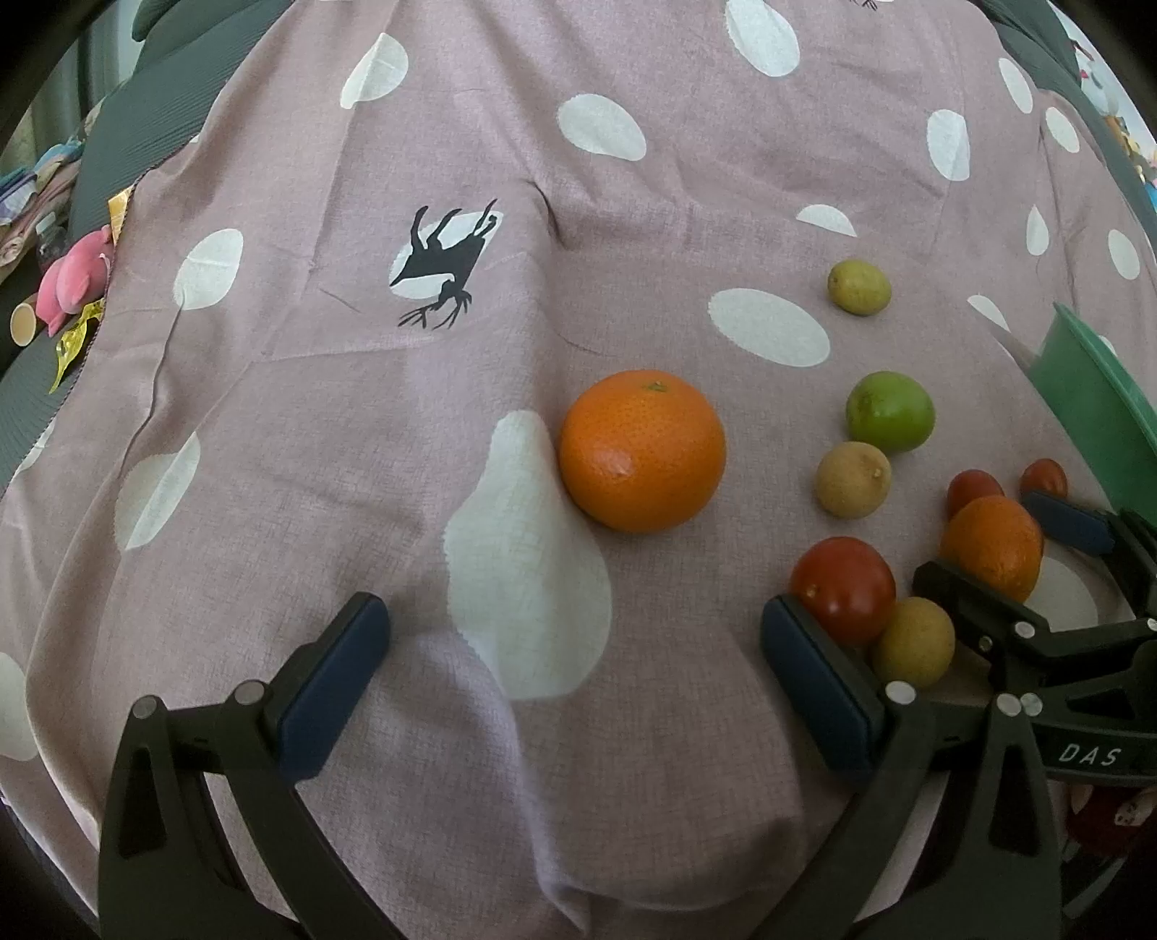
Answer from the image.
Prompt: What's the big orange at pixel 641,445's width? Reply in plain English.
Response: Maybe 4.4cm.

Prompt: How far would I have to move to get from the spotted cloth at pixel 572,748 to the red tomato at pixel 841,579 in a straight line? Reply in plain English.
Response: They're about 7.3cm apart.

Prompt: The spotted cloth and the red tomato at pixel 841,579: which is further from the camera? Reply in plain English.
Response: the red tomato

